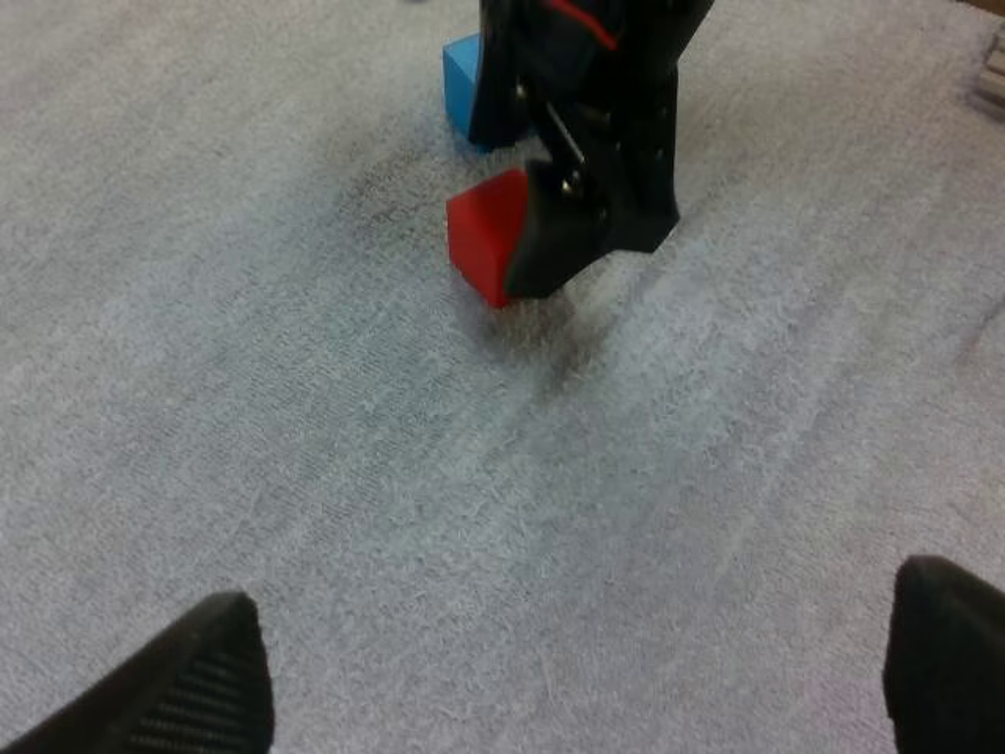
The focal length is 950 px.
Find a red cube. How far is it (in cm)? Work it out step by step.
Location: (489, 236)
Edges: (486, 181), (486, 302)
Size in the image = 302 − 181 = 121 px
Physical size ≈ 5.2 cm
Distance = focal length × physical size / size in the image = 950 × 5.2 / 121 = 40.8 cm
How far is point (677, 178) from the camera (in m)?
0.475
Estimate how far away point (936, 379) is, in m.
0.410
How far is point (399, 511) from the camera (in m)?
0.376
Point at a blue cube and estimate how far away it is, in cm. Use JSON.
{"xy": [459, 80], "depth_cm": 46.8}
